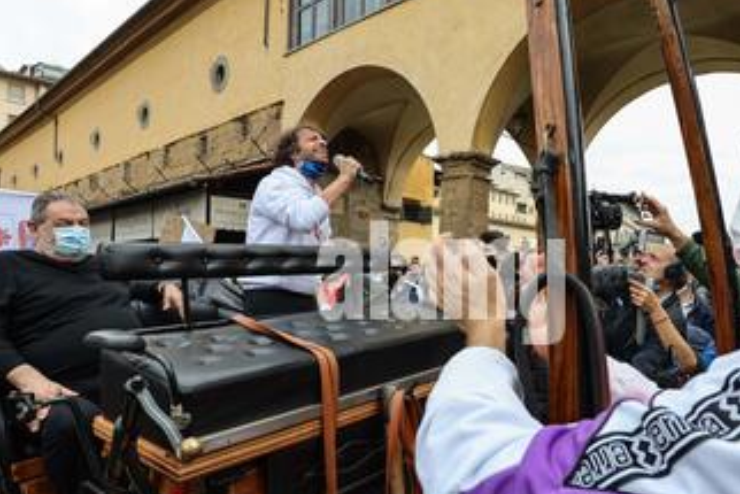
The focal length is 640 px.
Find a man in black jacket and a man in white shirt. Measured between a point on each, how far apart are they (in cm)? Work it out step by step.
Man in black jacket: at (51, 327), depth ≈ 251.2 cm
Man in white shirt: at (295, 217), depth ≈ 263.8 cm
Difference across the image ≈ 102.7 cm
Depth difference = 263.8 - 251.2 = 12.6 cm
Distance = √(difference across the image² + depth difference²) = √(102.7² + 12.6²) = 103.5 cm
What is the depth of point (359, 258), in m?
1.971
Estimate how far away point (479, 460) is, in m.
0.933
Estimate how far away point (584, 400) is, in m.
1.185
